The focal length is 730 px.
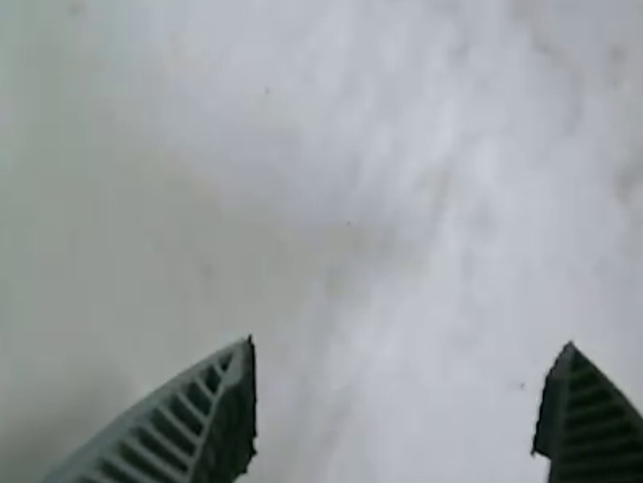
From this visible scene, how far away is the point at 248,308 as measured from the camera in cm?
15.9

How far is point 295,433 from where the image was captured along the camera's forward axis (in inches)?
6.25

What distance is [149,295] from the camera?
16.0 centimetres

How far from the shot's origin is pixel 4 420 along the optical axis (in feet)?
0.538

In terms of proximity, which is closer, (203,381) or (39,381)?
(203,381)

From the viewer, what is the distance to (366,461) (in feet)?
0.517

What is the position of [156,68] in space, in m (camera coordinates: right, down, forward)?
(-0.036, -0.038, 0.159)

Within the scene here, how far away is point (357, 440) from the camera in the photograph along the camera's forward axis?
0.158 meters

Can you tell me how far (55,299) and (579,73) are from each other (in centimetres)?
12.1

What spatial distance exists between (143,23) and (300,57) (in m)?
0.036

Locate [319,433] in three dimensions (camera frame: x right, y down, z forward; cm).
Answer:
(0.0, 4.1, 15.8)

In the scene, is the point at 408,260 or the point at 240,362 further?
the point at 408,260

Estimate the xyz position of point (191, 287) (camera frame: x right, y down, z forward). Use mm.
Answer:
(-28, 10, 159)

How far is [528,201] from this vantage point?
0.504ft

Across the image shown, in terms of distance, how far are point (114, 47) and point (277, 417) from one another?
8.8cm

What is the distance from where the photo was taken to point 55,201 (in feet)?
0.529

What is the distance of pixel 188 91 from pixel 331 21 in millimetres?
34

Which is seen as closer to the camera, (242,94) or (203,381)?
(203,381)

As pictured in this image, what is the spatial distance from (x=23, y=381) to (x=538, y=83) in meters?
0.129

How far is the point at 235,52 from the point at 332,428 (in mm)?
83

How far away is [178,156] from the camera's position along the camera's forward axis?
0.521 ft
